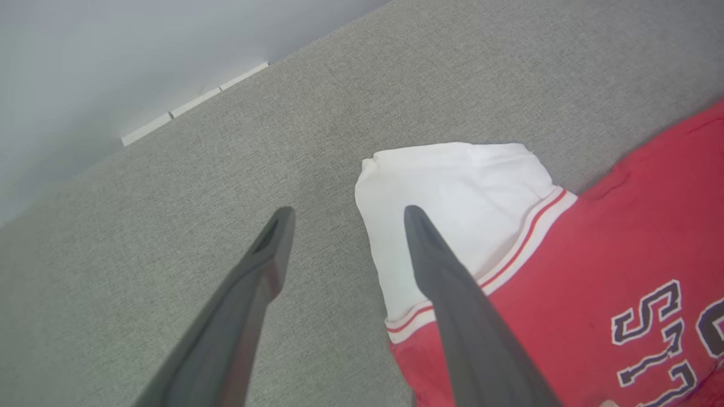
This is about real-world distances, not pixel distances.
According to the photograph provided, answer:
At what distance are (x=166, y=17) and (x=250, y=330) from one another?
39.1 cm

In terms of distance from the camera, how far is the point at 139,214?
214 millimetres

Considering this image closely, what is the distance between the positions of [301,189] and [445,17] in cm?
20.8

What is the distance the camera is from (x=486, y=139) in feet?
0.739

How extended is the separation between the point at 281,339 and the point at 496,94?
0.258 metres

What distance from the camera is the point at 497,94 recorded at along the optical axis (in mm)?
235

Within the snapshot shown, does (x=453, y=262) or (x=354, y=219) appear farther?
(x=354, y=219)

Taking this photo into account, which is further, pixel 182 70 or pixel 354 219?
pixel 182 70

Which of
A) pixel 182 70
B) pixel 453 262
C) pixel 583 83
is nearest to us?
pixel 453 262

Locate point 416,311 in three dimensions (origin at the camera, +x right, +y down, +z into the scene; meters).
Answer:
(0.038, 0.085, 0.197)

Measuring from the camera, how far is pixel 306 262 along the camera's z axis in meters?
0.205

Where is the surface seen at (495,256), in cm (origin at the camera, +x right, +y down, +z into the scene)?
(9.7, 4.6, 20.1)

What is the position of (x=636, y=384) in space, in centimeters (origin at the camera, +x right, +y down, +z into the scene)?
(20.2, 14.2, 19.0)

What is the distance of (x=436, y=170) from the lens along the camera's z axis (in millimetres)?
214

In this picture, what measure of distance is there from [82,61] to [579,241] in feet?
1.777

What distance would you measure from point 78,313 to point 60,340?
0.025 m

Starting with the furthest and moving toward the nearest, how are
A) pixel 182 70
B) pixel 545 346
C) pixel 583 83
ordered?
pixel 182 70 → pixel 583 83 → pixel 545 346

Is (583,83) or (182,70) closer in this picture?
(583,83)

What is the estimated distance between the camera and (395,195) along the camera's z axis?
0.211 m

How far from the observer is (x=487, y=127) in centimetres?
22.8

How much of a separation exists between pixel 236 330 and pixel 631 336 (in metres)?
0.279

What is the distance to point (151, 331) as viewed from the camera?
0.195 metres

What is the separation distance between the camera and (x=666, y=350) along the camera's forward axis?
0.193 metres
